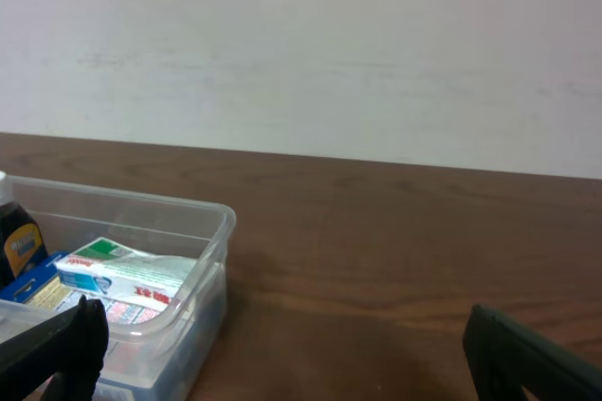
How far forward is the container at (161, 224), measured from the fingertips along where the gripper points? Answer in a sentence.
The container lies ahead of the gripper tips, along the gripper axis, by 19.7 centimeters.
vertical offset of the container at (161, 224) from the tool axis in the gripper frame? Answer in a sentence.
The TCP, moving up or down in gripper coordinates to center on the container at (161, 224), needs to go 7.6 centimeters down.
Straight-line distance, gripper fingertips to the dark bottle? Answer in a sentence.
Measured at the fingertips, my distance to the dark bottle is 30.4 centimeters.
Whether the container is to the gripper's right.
no
